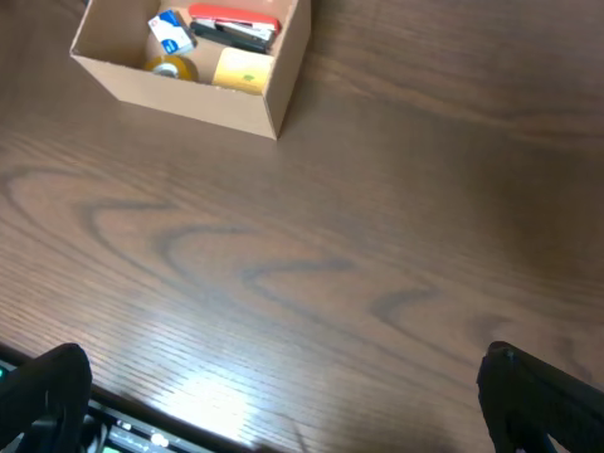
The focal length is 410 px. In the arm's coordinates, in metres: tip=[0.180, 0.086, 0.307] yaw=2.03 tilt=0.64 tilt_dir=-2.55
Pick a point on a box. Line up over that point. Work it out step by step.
Box: pixel (115, 44)
Where the gripper would land: (310, 324)
Offset right in the image ≈ -0.200 m
Offset up in the image ≈ 0.284 m
Image right, in the arm's axes = (cos(yaw), sin(yaw)) = (cos(2.03), sin(2.03)) = (-0.443, 0.896)
Image up, in the arm's axes = (-sin(yaw), cos(yaw)) = (-0.896, -0.443)
Move = offset right * image right + offset up * image up = -0.200 * (-0.443, 0.896) + 0.284 * (-0.896, -0.443) = (-0.166, -0.305) m
Target = tip + move = (0.180, 0.086) + (-0.166, -0.305) = (0.014, -0.219) m
Length of the move = sqrt((-0.166)^2 + (-0.305)^2) = 0.347 m
Lined up before the move (within 0.02 m)? 0.347 >= 0.02, so no
